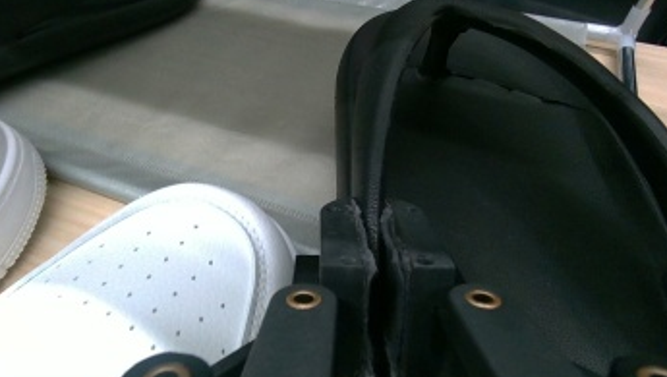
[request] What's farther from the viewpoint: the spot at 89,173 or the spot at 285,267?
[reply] the spot at 89,173
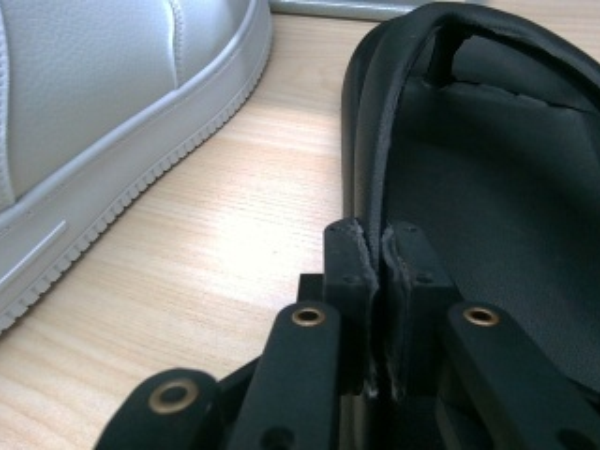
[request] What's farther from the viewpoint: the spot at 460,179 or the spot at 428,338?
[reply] the spot at 460,179
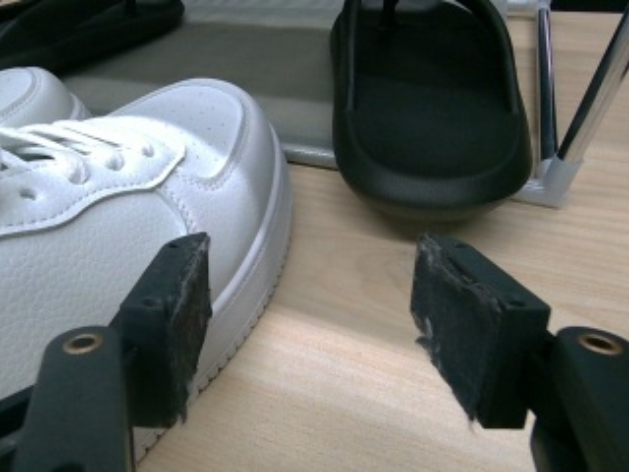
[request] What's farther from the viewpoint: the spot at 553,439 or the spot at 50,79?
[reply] the spot at 50,79
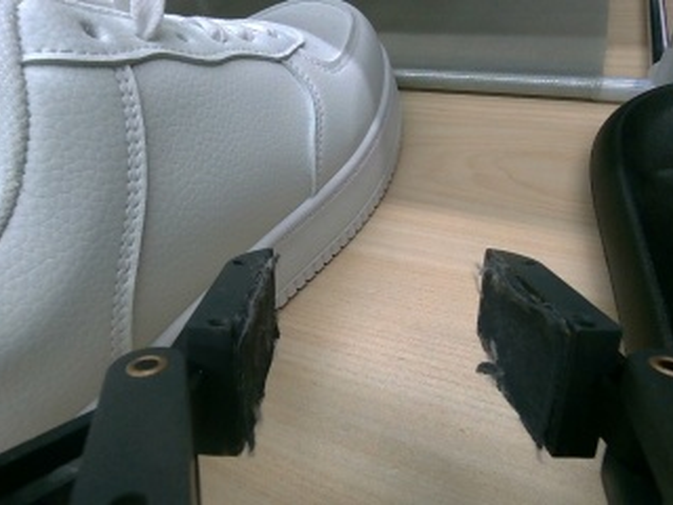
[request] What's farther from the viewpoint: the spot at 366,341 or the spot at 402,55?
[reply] the spot at 402,55
